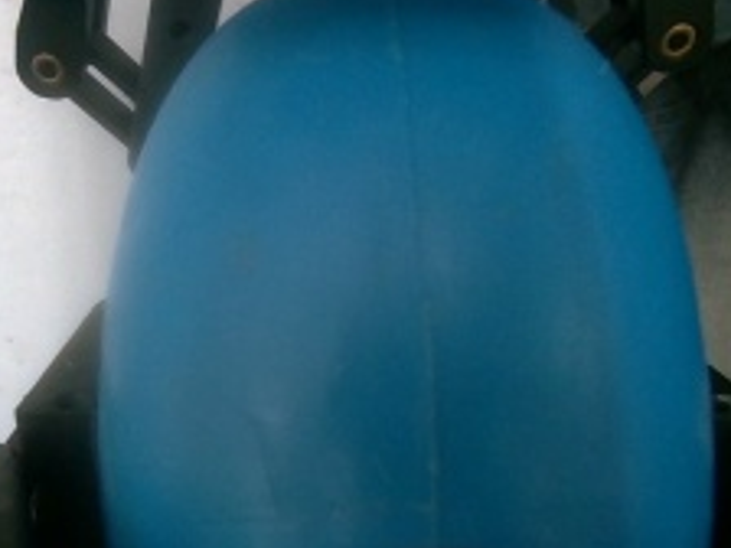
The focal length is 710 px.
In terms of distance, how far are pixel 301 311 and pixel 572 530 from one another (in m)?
0.031

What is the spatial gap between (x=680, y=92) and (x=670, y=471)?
476mm

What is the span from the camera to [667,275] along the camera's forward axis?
0.071 m

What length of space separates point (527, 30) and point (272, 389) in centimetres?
4.5

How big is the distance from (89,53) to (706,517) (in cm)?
10.5

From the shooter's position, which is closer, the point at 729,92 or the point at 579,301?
the point at 579,301

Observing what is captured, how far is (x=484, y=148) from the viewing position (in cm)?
6.8

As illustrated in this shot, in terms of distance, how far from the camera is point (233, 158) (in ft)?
0.224

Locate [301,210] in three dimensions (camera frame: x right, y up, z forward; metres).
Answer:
(-0.006, 0.006, 0.066)

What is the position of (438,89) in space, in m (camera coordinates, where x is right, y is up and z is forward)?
(0.007, 0.017, 0.070)

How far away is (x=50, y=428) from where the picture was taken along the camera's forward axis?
7.4cm

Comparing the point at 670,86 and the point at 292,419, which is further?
the point at 670,86

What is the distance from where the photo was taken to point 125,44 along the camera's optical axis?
26.8 cm

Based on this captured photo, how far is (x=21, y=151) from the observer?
0.279 metres

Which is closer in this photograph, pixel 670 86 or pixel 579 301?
pixel 579 301

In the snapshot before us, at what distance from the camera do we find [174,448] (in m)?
0.064

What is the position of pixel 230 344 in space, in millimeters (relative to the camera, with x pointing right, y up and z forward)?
(-13, -6, 64)

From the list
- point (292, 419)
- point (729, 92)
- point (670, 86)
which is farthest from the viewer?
point (670, 86)

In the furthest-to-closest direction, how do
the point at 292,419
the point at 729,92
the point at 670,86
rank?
the point at 670,86, the point at 729,92, the point at 292,419

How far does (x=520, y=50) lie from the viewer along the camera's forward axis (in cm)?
7.3

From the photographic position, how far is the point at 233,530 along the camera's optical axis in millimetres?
62

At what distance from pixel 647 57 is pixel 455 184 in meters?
0.065

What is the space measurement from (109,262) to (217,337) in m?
0.250
